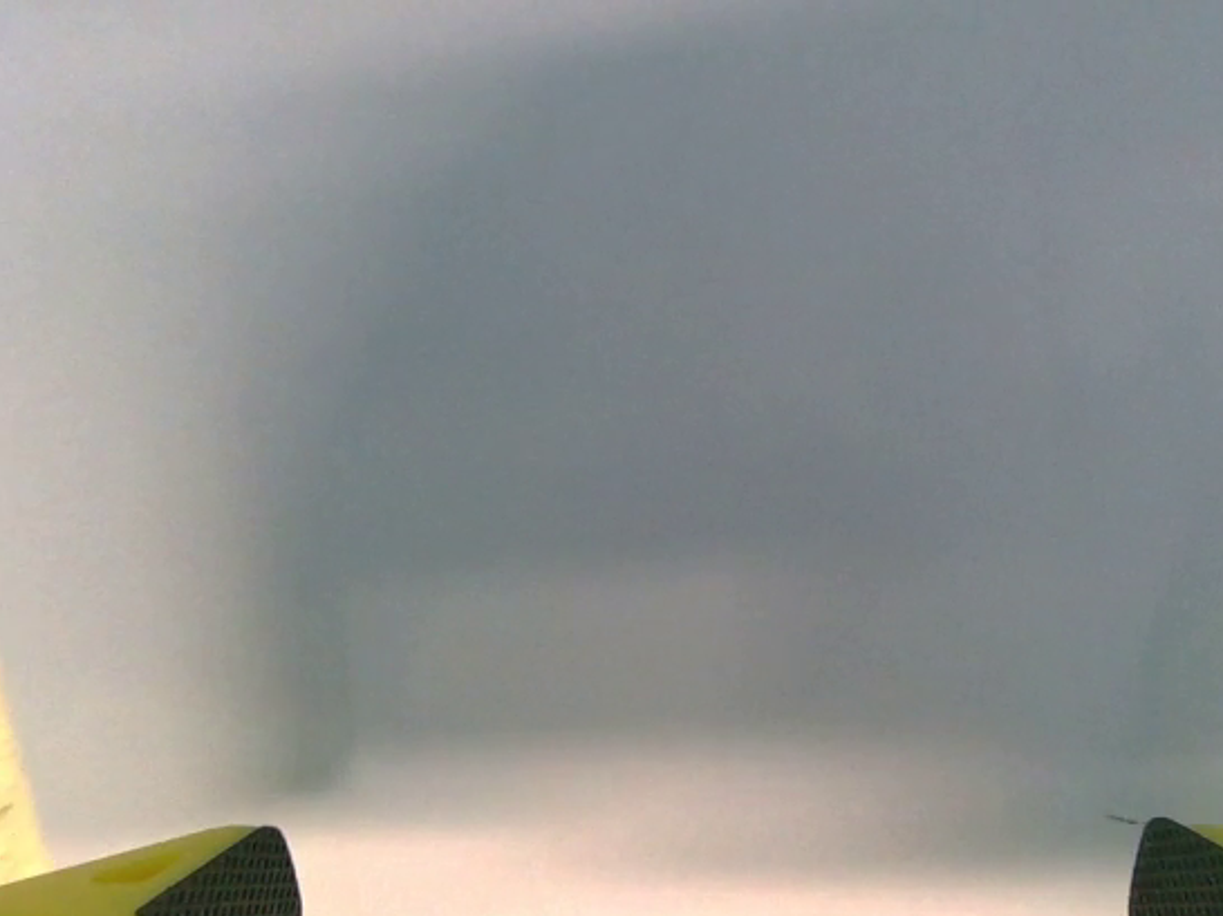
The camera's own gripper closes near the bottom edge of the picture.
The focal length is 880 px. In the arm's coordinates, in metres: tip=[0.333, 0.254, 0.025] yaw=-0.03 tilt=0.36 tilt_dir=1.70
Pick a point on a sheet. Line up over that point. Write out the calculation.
Sheet: pixel (699, 449)
Going straight down, the gripper lands at: (721, 815)
Offset right in the picture ≈ -0.002 m
Offset up in the picture ≈ 0.044 m
Picture right, in the arm's axes = (cos(yaw), sin(yaw)) = (cos(-0.03), sin(-0.03)) = (1.000, -0.030)
Picture up, in the arm's axes = (-sin(yaw), cos(yaw)) = (0.030, 1.000)
Move = offset right × picture right + offset up × picture up = -0.002 × (1.000, -0.030) + 0.044 × (0.030, 1.000) = (-0.001, 0.044) m
New position = tip + move = (0.333, 0.254) + (-0.001, 0.044) = (0.332, 0.298) m
Distance to move = √((-0.001)² + 0.044²) = 0.044 m
Lined up to begin with (within 0.02 m)? 0.044 ≥ 0.02, so no
